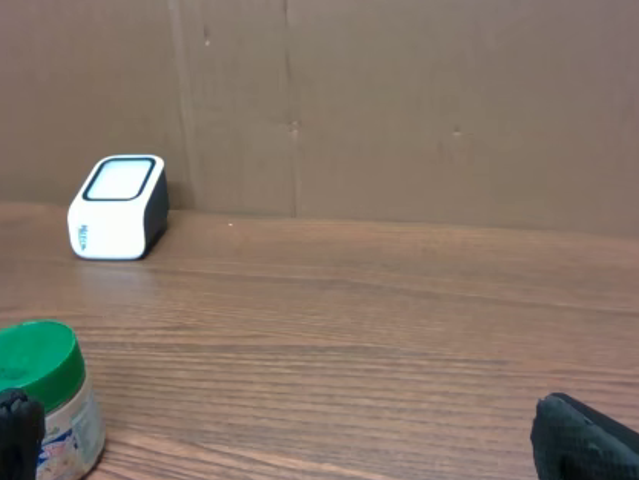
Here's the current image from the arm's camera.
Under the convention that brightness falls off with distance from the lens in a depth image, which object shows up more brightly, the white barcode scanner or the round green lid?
The round green lid.
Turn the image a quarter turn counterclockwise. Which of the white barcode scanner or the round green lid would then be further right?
The round green lid.
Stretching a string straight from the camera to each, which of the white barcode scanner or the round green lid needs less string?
The round green lid.
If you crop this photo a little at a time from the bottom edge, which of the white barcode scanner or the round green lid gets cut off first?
The round green lid.
